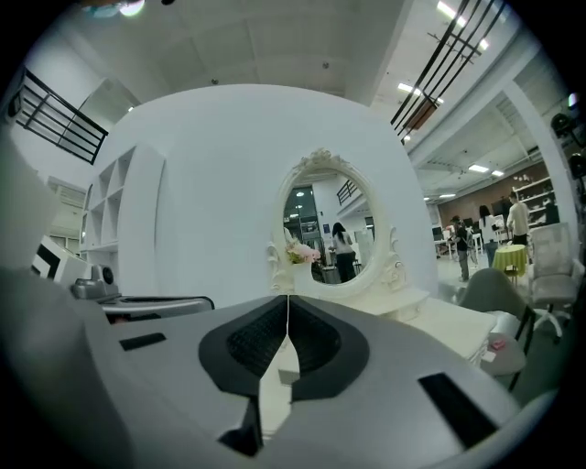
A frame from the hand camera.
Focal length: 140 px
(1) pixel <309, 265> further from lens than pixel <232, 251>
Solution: no
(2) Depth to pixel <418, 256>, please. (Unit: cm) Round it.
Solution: approx. 58 centimeters
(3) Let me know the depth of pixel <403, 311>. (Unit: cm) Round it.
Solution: approx. 43 centimeters
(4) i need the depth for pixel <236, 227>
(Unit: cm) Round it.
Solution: approx. 63 centimeters
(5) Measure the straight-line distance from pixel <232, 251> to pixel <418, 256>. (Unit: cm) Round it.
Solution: approx. 96 centimeters
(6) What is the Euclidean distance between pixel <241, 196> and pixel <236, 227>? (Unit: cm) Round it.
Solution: approx. 16 centimeters
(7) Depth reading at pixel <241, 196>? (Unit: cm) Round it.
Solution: approx. 66 centimeters
